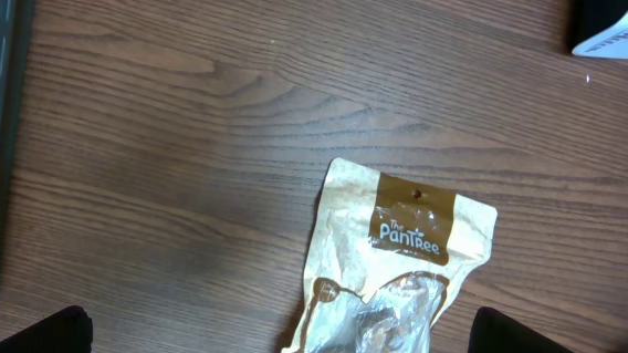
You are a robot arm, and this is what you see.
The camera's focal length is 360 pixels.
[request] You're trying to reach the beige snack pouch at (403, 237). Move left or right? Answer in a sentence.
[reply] To center on the beige snack pouch at (403, 237), the arm must translate right.
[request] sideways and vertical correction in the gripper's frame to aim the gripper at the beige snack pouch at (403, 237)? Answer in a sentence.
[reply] To line the gripper up with the beige snack pouch at (403, 237) in its own frame, it should move 103 millimetres right and 82 millimetres down.
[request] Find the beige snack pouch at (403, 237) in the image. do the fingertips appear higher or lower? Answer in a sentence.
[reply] The fingertips are lower in the image.
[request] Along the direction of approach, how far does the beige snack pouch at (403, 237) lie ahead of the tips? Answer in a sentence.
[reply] In the pointing direction, the distance still to close between the jaws and the beige snack pouch at (403, 237) is 176 millimetres.
